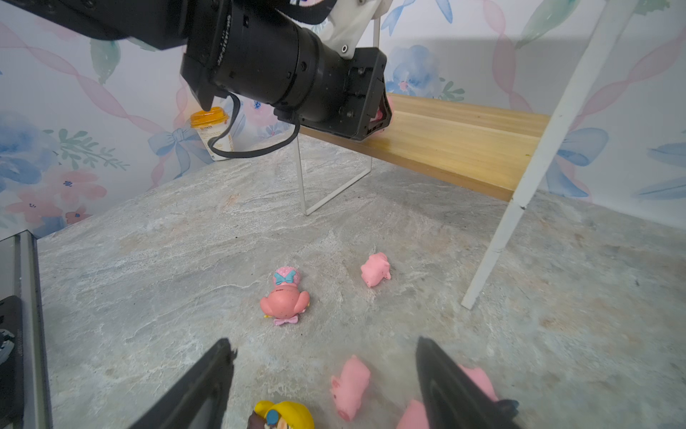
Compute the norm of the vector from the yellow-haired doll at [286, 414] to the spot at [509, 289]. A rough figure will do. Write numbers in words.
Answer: Thirty centimetres.
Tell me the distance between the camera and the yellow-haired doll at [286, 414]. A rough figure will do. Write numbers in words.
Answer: Twenty centimetres.
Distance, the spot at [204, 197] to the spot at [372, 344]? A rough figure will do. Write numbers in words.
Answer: Forty-four centimetres.
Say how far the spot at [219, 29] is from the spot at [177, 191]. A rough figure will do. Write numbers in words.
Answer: Fifty-one centimetres.
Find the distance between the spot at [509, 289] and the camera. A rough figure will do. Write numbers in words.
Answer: Thirty-one centimetres.
